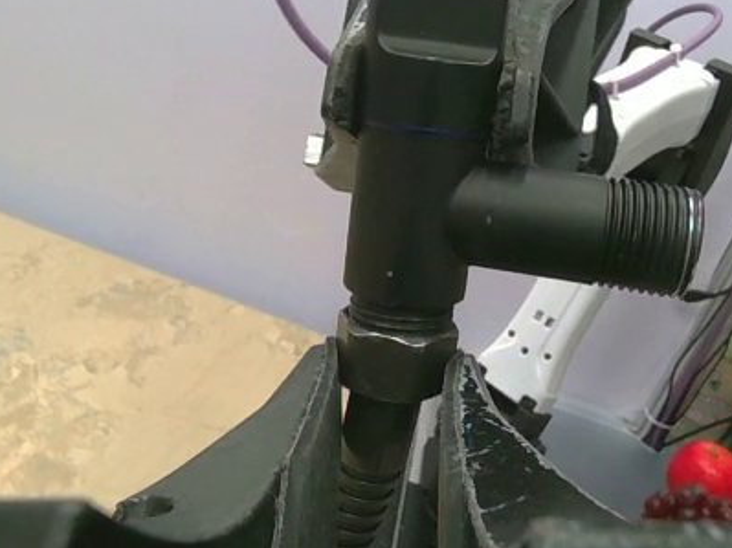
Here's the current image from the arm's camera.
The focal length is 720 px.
Which is farther out, the surface at <11, 28> or the surface at <371, 33>?
the surface at <11, 28>
How far away from the viewer does the surface at <463, 369> sit? (Unit: centimetres) No need to be exact.
approx. 13 centimetres
Estimate, in the real 3D scene, the distance from the surface at <635, 206> to the surface at <576, 360>. (Unit: centimetres) No need to be exact.
approx. 80 centimetres
Of the surface at <635, 206> and the surface at <0, 15>, which sits deeper in the scene?
the surface at <0, 15>
Length of the straight line joining the surface at <463, 369> and the surface at <63, 197>? (Unit: centimetres) No need to be exact.
approx. 89 centimetres
Estimate the camera's range to the surface at <63, 197>. (Unit: centimetres) No need to be exact.
approx. 92 centimetres
